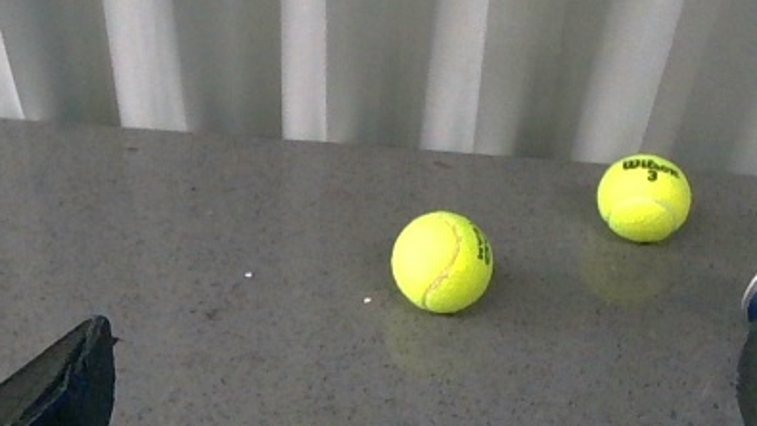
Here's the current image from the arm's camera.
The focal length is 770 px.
On a centred gripper, which side is a bumper pad against the yellow ball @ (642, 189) least needed, right or left?
Answer: Left.
Should the camera swing right or left to bring the yellow ball toward the centre of the view?
Answer: Right.
